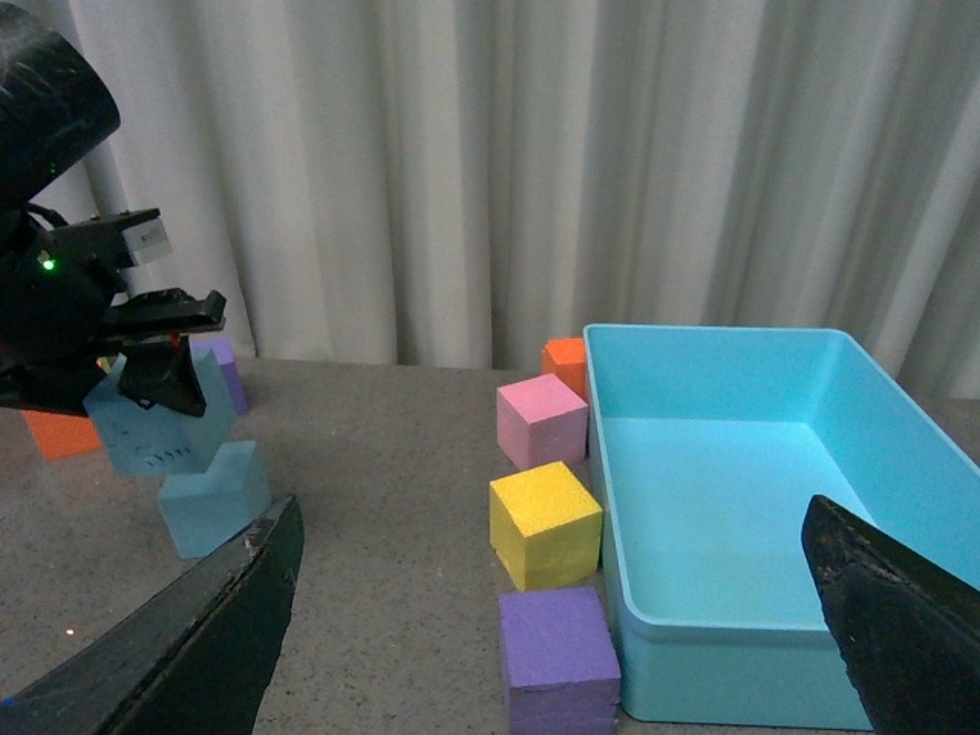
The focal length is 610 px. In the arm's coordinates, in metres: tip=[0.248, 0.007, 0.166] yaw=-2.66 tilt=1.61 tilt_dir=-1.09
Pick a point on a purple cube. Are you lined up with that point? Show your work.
Purple cube: pixel (559, 665)
Spot straight below the gripper: below the picture
Offset right in the picture ≈ 0.021 m
Offset up in the picture ≈ 0.132 m
Picture right, in the arm's axes = (cos(yaw), sin(yaw)) = (cos(-2.66), sin(-2.66)) = (-0.886, -0.463)
Picture up, in the arm's axes = (-sin(yaw), cos(yaw)) = (0.463, -0.886)
Move = offset right · picture right + offset up · picture up = 0.021 · (-0.886, -0.463) + 0.132 · (0.463, -0.886) = (0.043, -0.127) m
New position = tip + move = (0.248, 0.007) + (0.043, -0.127) = (0.291, -0.120) m
Length of the move = √(0.043² + (-0.127)²) = 0.134 m
Lined up (within 0.02 m)? 0.134 ≥ 0.02, so no
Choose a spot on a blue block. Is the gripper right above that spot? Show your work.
Blue block: pixel (209, 506)
Spot straight below the gripper: below the picture
Offset right in the picture ≈ -0.214 m
Offset up in the picture ≈ 0.255 m
Picture right, in the arm's axes = (cos(yaw), sin(yaw)) = (cos(-2.66), sin(-2.66)) = (-0.886, -0.463)
Picture up, in the arm's axes = (-sin(yaw), cos(yaw)) = (0.463, -0.886)
Move = offset right · picture right + offset up · picture up = -0.214 · (-0.886, -0.463) + 0.255 · (0.463, -0.886) = (0.308, -0.127) m
New position = tip + move = (0.248, 0.007) + (0.308, -0.127) = (0.556, -0.120) m
Length of the move = √(0.308² + (-0.127)²) = 0.333 m
Lined up (within 0.02 m)? 0.333 ≥ 0.02, so no
